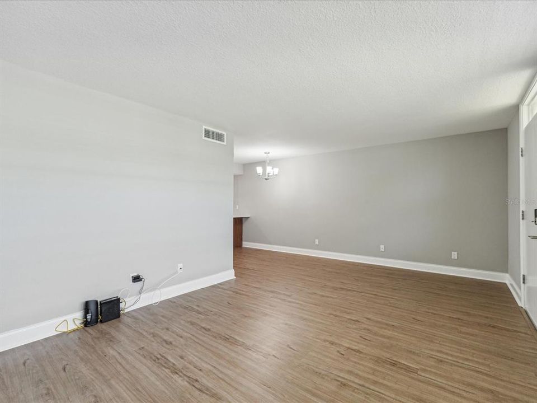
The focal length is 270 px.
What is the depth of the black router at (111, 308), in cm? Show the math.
Edges: (110, 297), (110, 321)
Real size ≈ 24.9 cm
Apparent size = 321 − 297 = 24 px
Distance from the camera = focal length × real size ÷ apparent size = 270 × 24.9 ÷ 24 = 280.1 cm
